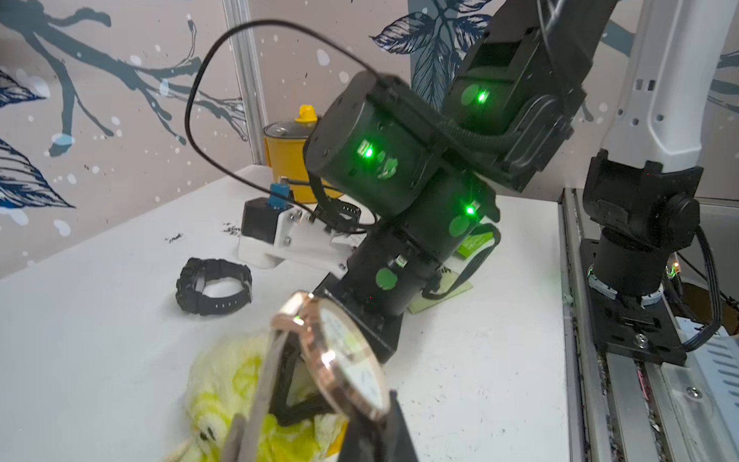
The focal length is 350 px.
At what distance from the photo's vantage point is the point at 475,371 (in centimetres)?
31.9

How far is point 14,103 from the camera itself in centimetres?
50.5

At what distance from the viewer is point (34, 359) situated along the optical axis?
365 millimetres

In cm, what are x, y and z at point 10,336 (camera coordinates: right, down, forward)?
(-39.7, 10.9, 39.5)

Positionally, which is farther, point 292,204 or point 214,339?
point 214,339

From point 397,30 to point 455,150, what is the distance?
1.784 ft

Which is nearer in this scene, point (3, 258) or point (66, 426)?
point (66, 426)

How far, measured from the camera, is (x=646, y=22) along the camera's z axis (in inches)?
10.77

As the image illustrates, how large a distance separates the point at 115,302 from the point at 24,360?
0.093 meters

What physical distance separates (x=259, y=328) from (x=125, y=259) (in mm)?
286

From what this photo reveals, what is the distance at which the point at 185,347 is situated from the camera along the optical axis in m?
0.366

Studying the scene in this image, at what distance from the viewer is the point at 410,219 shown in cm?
22.2

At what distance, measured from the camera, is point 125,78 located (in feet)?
2.072

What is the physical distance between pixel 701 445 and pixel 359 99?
32.9 centimetres

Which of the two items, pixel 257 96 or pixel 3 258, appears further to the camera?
pixel 257 96

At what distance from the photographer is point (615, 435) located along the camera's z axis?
267mm

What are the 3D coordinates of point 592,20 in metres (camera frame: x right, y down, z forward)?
(0.135, -0.119, 0.204)
